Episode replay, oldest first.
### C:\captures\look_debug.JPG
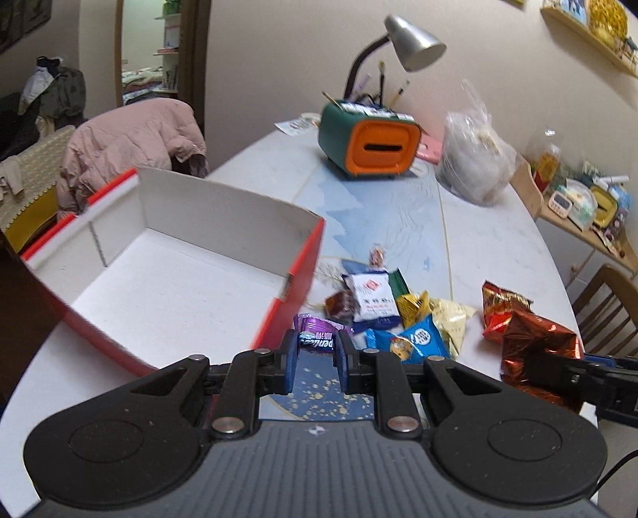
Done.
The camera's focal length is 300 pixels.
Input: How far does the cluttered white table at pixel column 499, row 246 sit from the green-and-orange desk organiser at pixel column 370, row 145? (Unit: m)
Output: 0.338 m.
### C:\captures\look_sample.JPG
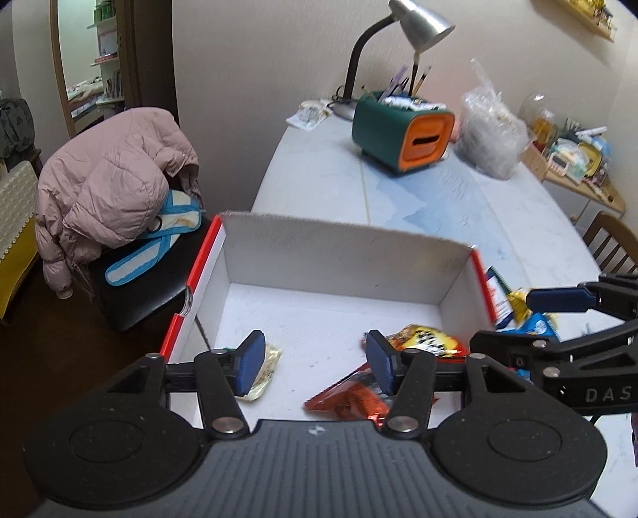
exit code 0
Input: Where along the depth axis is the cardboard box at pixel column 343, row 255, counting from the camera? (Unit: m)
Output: 0.317 m.
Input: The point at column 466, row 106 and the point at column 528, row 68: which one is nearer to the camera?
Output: The point at column 466, row 106.
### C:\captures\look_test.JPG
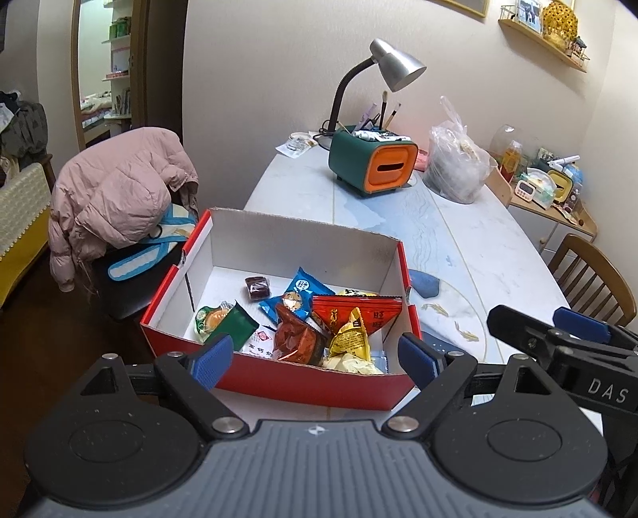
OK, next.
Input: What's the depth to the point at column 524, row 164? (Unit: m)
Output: 0.971 m.
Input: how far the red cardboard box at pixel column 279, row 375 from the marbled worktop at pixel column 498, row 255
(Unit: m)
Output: 0.609 m.
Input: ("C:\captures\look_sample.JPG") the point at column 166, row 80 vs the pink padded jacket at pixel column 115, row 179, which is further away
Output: The point at column 166, row 80.
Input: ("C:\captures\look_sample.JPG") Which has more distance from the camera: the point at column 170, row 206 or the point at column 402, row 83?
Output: The point at column 170, row 206.
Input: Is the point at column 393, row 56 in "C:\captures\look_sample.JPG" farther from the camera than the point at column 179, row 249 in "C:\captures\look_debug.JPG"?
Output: Yes.
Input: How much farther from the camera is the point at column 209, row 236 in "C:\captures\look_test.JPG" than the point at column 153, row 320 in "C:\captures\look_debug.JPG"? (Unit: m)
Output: 0.105 m.
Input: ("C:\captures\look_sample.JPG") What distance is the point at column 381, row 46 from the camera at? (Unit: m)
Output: 0.762 m.
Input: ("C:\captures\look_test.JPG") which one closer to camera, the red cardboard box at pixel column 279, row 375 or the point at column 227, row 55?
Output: The red cardboard box at pixel column 279, row 375.
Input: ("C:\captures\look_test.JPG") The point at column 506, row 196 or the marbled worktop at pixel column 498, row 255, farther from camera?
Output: The point at column 506, row 196.
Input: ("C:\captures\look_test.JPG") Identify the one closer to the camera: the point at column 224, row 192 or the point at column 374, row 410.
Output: The point at column 374, row 410.
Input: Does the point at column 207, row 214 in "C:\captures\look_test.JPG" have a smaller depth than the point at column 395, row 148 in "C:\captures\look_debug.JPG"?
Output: Yes.
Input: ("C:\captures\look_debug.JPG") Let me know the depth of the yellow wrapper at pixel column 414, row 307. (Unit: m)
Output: 0.339 m.
